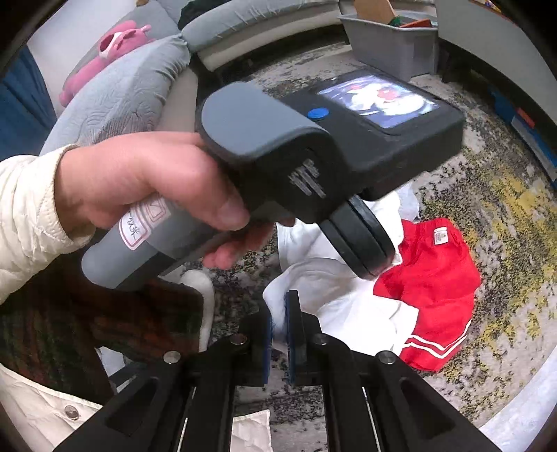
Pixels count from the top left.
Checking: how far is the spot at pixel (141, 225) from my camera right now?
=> 7.7 cm or so.
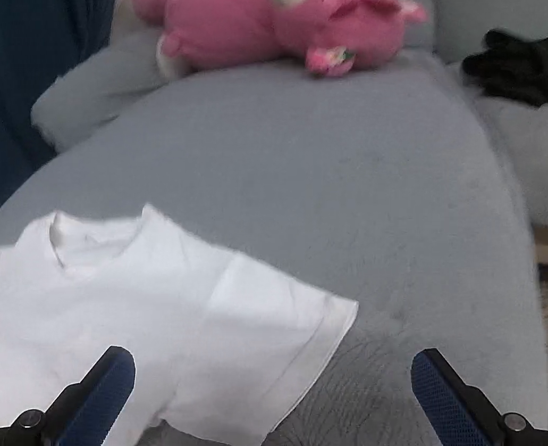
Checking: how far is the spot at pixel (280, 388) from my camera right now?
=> 16.2 cm or so.
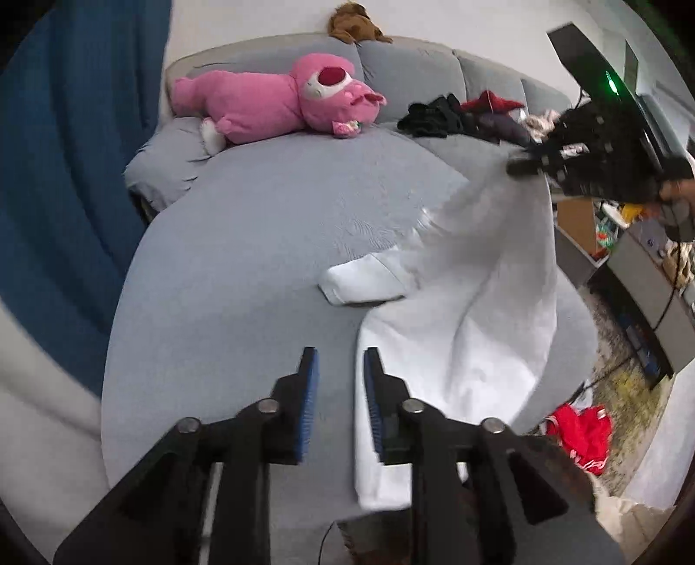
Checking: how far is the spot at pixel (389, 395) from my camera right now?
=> 9.0 cm or so.
